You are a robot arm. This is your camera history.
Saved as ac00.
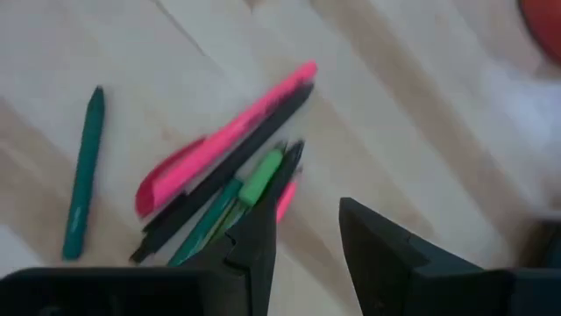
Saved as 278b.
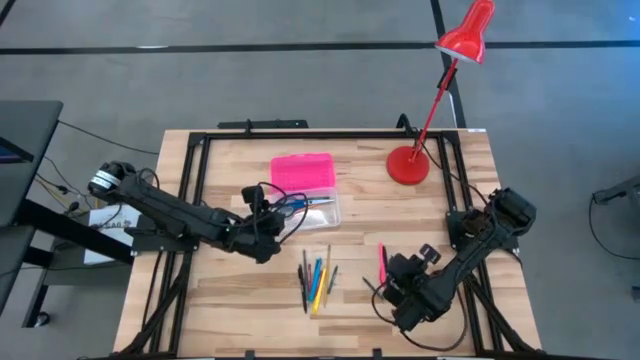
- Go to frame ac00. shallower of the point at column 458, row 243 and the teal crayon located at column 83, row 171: teal crayon located at column 83, row 171
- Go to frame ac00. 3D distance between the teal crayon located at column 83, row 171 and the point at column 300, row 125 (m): 0.12
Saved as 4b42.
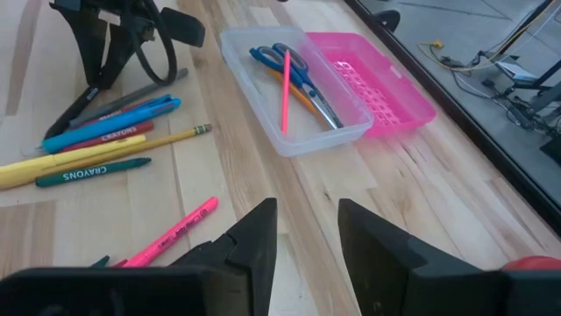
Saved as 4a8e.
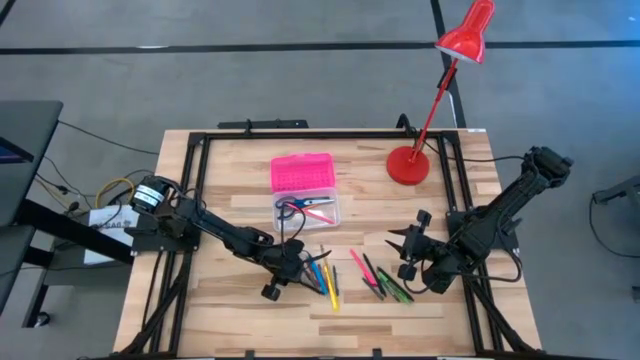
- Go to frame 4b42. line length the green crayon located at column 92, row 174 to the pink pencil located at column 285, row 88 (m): 0.24
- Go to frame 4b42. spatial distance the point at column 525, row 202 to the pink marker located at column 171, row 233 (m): 0.46
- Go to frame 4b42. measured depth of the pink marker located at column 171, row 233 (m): 0.23
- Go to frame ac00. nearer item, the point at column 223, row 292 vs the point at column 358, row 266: point at column 223, row 292
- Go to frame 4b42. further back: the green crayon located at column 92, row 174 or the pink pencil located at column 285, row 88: pink pencil
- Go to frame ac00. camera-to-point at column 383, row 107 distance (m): 0.20
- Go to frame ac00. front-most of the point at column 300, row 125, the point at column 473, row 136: point at column 300, row 125
